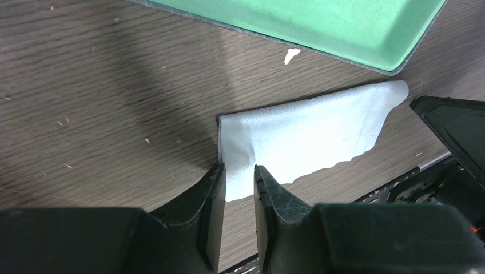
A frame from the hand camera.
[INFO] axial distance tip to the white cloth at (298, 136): 23 millimeters
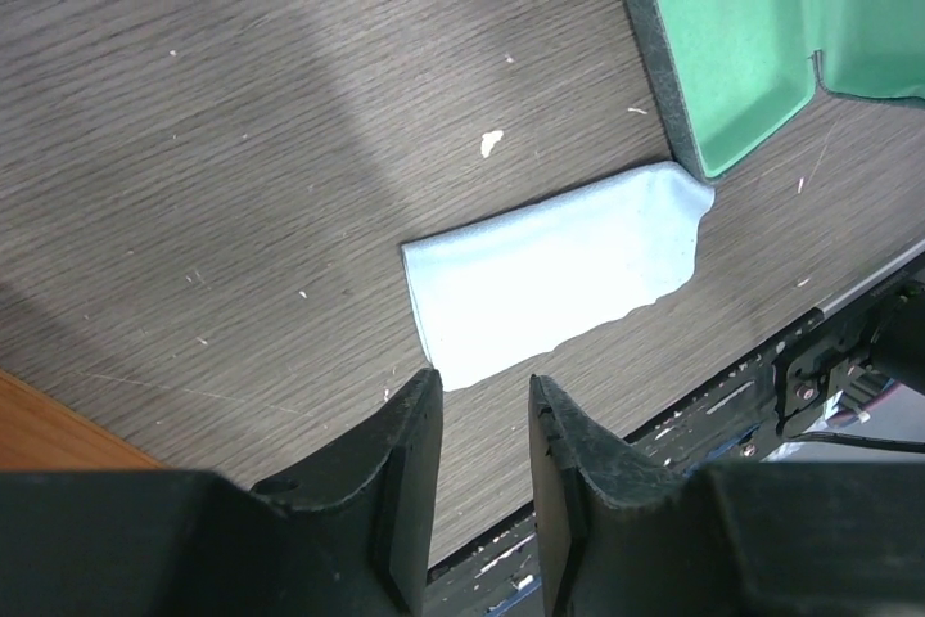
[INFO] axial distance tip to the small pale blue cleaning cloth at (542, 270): 76 millimeters
